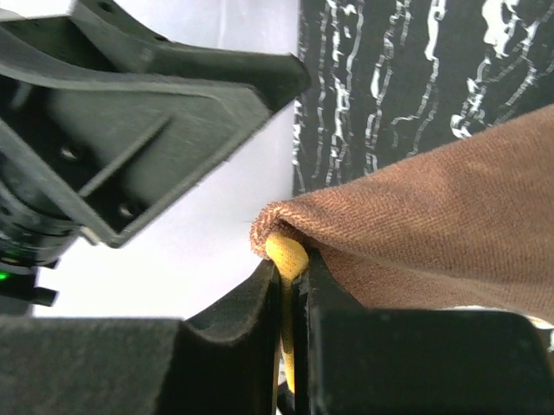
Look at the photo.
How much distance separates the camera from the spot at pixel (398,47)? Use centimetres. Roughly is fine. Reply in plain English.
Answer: The distance between the lens and the spot at pixel (398,47) is 31 centimetres.
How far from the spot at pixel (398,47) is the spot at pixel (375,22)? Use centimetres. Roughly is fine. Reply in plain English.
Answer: A string stretched from the spot at pixel (375,22) to the spot at pixel (398,47) would measure 4 centimetres.
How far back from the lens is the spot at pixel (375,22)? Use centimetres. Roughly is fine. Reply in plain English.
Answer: The depth of the spot at pixel (375,22) is 33 centimetres.
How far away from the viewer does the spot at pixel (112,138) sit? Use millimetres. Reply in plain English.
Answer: The spot at pixel (112,138) is at a depth of 148 millimetres.
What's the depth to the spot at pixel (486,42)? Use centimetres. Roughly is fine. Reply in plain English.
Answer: The spot at pixel (486,42) sits 24 centimetres from the camera.
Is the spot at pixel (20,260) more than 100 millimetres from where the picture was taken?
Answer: Yes.
